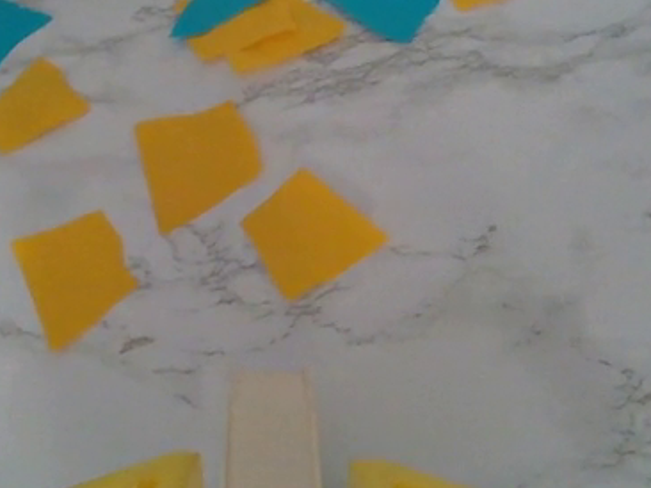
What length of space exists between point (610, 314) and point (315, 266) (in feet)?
0.388

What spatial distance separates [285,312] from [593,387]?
12.0 cm

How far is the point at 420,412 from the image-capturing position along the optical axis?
0.883 feet

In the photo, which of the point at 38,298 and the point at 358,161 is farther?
the point at 358,161

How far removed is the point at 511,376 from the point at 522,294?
0.114 feet

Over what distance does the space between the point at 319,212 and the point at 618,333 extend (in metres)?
0.129

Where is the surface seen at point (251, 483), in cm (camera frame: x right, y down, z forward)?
(-1.0, 3.2, 9.3)

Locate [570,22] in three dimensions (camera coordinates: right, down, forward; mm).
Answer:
(122, -111, 355)

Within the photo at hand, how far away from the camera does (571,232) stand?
0.301 meters

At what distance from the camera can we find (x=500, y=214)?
30.7 centimetres

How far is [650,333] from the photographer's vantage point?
278mm

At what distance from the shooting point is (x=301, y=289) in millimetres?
295

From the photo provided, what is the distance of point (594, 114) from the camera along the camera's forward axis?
32.8 centimetres

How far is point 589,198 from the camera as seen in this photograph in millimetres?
308

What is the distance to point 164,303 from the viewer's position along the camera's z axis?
296mm

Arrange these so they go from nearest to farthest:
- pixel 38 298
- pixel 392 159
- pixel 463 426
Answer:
pixel 463 426, pixel 38 298, pixel 392 159

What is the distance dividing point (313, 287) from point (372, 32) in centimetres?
14.5

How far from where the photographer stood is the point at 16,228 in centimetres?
31.7

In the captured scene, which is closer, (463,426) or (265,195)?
(463,426)

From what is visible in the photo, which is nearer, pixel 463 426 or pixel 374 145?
pixel 463 426

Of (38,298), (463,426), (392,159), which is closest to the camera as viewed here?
(463,426)

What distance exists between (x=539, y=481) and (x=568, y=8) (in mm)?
233

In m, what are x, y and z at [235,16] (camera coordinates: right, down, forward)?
(-0.049, -0.122, 0.371)
